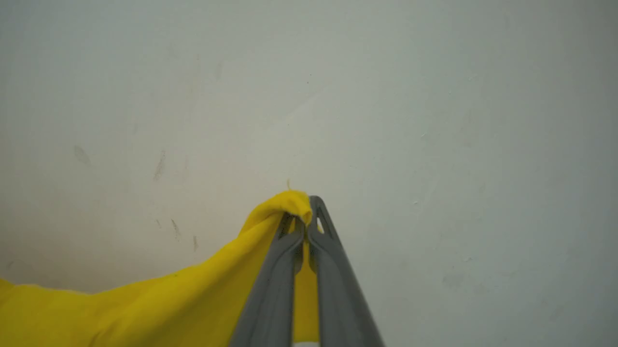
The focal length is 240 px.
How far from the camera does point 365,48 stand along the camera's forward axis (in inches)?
6.95

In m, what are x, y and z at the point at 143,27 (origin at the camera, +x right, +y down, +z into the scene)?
(-0.118, -0.105, 0.166)

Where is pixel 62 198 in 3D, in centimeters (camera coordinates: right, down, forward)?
(-20.2, 2.2, 19.0)

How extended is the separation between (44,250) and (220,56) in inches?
9.11

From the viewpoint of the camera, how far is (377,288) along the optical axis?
22.4cm

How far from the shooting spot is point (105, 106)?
0.579 ft

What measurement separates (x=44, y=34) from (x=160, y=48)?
0.088 m

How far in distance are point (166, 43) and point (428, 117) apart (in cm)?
20.5

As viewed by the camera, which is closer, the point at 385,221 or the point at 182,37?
the point at 182,37

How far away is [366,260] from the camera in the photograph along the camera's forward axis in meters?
0.216

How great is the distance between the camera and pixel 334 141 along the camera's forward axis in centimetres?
19.1

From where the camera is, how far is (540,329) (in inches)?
9.75

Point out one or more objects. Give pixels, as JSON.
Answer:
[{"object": "garment", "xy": [160, 309]}]

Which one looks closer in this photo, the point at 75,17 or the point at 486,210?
the point at 75,17

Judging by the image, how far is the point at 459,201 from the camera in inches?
8.18

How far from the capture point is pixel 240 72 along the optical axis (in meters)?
0.176

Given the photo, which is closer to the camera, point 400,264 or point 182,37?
point 182,37

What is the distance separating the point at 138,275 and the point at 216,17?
22.5 centimetres
